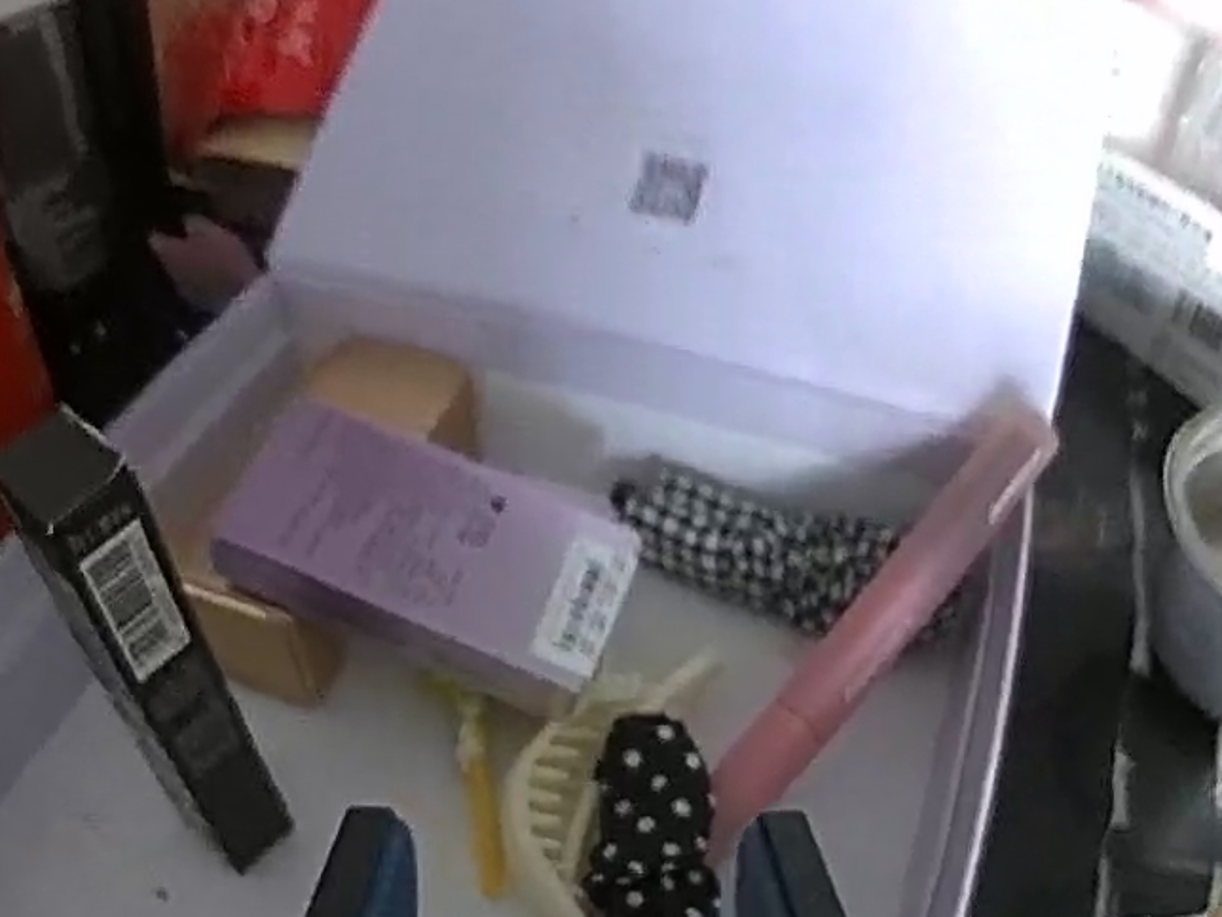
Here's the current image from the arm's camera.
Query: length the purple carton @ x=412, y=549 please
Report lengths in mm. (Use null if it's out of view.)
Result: 92
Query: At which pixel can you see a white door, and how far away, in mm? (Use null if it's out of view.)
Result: null
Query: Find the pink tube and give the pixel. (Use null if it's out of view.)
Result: x=887, y=606
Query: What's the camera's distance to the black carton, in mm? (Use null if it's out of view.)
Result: 197
